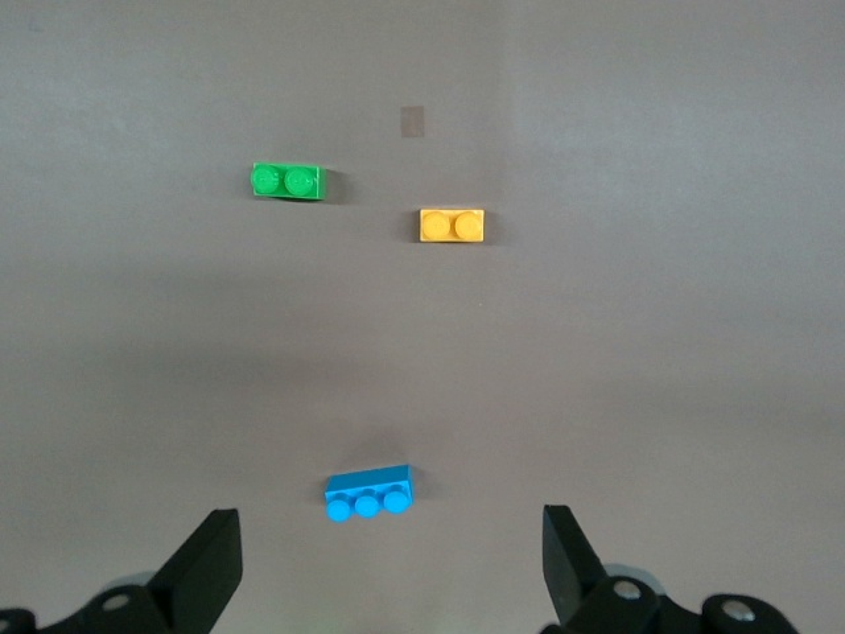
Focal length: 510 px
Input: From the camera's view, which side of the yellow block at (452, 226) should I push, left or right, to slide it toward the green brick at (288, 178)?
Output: Right.
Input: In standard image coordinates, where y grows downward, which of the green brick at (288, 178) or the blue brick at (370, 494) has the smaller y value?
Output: The green brick.
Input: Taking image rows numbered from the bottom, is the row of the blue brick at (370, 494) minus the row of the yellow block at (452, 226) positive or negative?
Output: Negative.
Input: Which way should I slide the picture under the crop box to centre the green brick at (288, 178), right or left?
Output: Right.
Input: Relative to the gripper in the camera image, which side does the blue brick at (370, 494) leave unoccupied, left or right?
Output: Right.
